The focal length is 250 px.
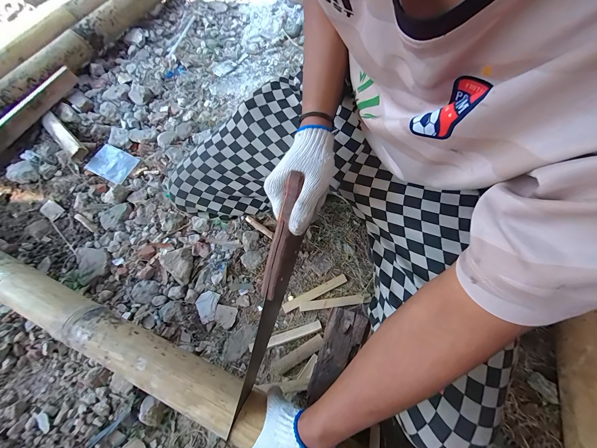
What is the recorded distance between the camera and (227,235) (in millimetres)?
709

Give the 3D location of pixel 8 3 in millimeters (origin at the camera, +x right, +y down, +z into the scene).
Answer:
(-1473, -1120, 1288)

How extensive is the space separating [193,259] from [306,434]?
0.494m

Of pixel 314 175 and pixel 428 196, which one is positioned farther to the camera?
pixel 428 196

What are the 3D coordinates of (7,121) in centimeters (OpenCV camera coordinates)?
(-89.9, -31.7, 78.4)

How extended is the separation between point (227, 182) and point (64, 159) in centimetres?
68.2

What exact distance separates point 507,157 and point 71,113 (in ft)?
3.912

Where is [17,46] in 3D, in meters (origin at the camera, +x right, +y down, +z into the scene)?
(-0.952, -0.601, 0.860)

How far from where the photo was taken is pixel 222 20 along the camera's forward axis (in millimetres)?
1119

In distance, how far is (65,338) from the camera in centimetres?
47.1

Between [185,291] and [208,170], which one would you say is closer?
[208,170]

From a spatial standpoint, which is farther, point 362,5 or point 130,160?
point 130,160

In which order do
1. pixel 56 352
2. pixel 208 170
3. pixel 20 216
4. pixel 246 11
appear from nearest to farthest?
1. pixel 208 170
2. pixel 56 352
3. pixel 20 216
4. pixel 246 11

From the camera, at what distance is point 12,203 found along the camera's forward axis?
73.3cm

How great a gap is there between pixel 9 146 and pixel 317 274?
3.315 feet

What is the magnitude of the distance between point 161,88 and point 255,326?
0.933 meters

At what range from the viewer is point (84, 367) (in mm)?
580

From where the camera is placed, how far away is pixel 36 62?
843 millimetres

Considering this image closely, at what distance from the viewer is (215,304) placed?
634 mm

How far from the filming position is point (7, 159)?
76.3cm

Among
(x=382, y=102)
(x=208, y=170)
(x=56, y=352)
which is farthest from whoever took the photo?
(x=56, y=352)

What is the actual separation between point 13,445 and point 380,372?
77.0 cm

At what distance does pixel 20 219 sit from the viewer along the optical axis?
0.718 metres
